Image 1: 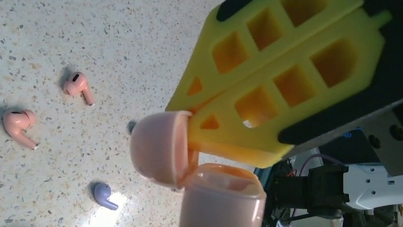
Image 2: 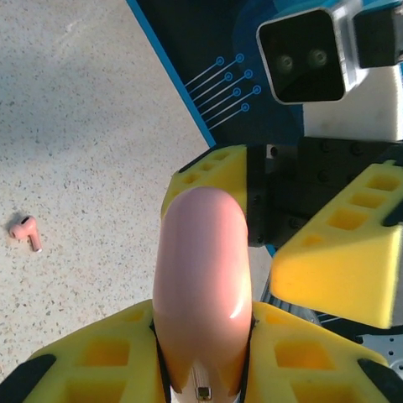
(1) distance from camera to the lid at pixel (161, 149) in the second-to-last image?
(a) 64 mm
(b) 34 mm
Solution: (a)
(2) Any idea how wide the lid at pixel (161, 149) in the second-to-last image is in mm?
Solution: 15 mm
